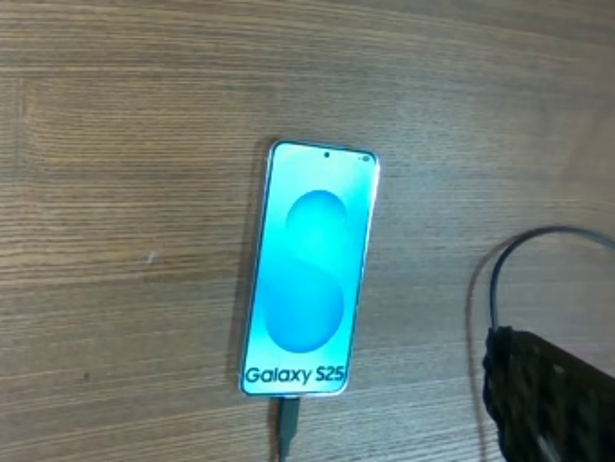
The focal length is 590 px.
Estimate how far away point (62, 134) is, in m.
0.29
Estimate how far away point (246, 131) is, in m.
0.33
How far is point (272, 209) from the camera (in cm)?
32.7
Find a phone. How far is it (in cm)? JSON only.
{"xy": [321, 185], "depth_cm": 33.6}
